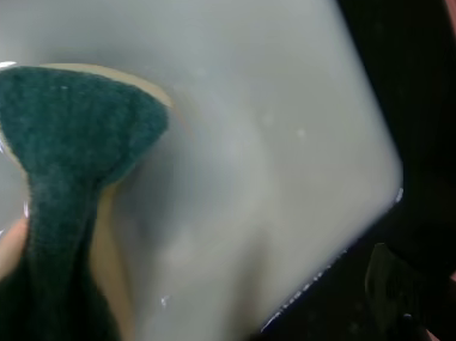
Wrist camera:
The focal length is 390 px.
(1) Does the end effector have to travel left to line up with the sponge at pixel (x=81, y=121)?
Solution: yep
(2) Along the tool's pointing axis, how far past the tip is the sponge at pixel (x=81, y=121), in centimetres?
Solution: roughly 1.7 centimetres
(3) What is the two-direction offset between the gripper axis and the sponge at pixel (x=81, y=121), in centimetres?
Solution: 2.2 centimetres to the left and 3.1 centimetres up
